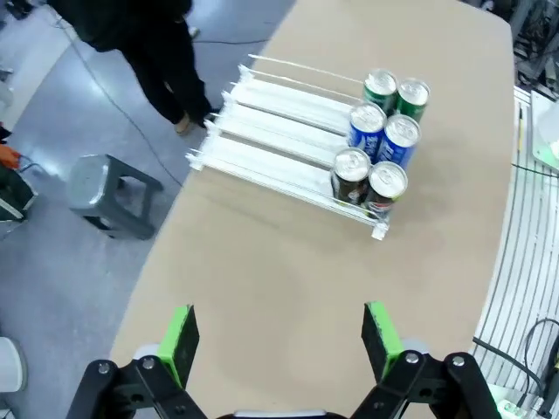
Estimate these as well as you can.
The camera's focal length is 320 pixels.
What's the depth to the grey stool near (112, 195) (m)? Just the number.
1.244
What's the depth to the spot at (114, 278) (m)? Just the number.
1.506
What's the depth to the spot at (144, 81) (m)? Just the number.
1.257
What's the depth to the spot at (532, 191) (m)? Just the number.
0.614
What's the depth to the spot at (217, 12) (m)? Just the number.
2.028
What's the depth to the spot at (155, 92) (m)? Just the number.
1.335
